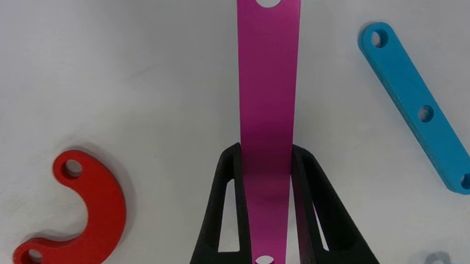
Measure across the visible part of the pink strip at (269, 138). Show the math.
True size: about 2.0 cm
Endpoints: (240, 138), (292, 138)
Apparent size = 292 - 240 = 52 px
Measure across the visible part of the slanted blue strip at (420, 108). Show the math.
True size: about 1.9 cm
Endpoints: (404, 118), (434, 100)
Apparent size = sqrt((434 - 404)^2 + (118 - 100)^2) = 35 px
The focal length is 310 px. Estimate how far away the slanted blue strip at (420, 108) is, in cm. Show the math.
Distance from the camera = focal length * true size / apparent size = 310 * 1.9 / 35 = 16.8 cm
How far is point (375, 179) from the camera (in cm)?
18.0
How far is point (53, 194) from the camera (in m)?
0.158
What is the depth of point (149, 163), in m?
0.163
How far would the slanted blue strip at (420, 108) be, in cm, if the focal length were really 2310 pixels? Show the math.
Distance from the camera = focal length * true size / apparent size = 2310 * 1.9 / 35 = 125.4 cm
